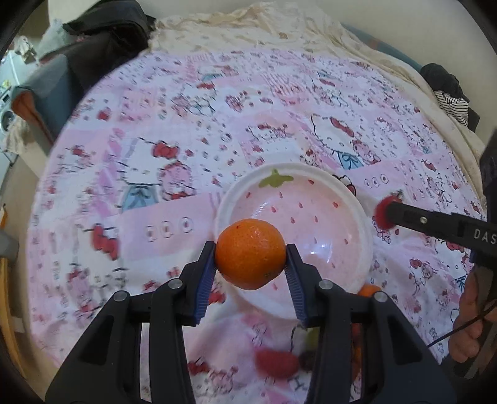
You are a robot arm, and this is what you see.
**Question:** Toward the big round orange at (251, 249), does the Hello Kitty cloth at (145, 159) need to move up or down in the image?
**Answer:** down

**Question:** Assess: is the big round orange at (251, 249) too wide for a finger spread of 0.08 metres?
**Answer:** No

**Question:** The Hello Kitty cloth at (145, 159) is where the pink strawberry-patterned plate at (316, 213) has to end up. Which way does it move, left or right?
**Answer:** left

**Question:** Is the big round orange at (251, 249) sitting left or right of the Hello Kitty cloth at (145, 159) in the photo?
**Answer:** right

